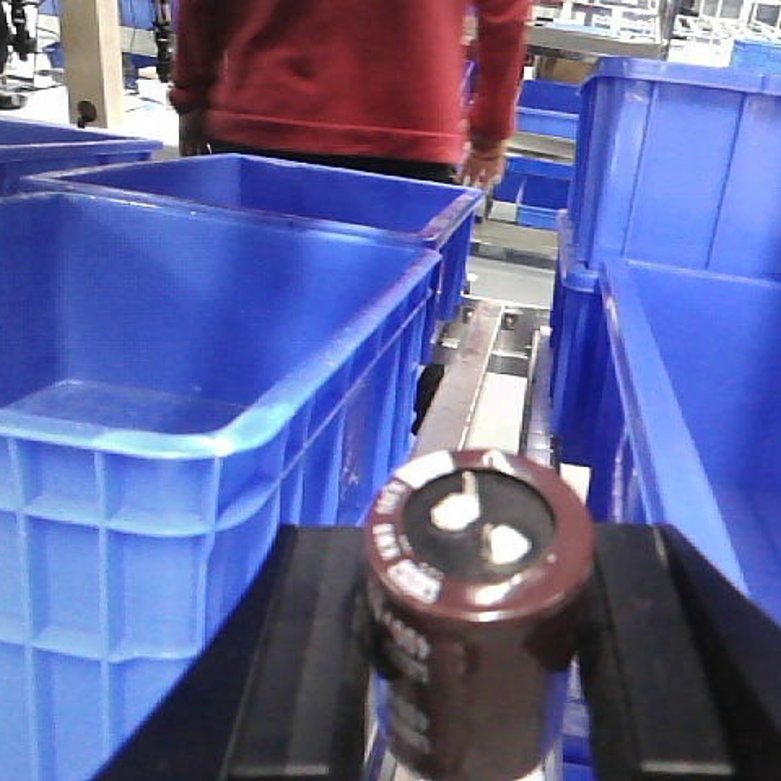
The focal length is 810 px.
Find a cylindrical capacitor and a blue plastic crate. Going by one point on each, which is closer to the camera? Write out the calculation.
Cylindrical capacitor: pixel (480, 537), depth ≈ 9.7 cm
Blue plastic crate: pixel (184, 381), depth ≈ 67.4 cm
Compare the depths: 9.7 < 67.4
Answer: cylindrical capacitor
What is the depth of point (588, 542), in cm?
9.9
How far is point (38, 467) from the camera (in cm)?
24.5
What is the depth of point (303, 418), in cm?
31.2
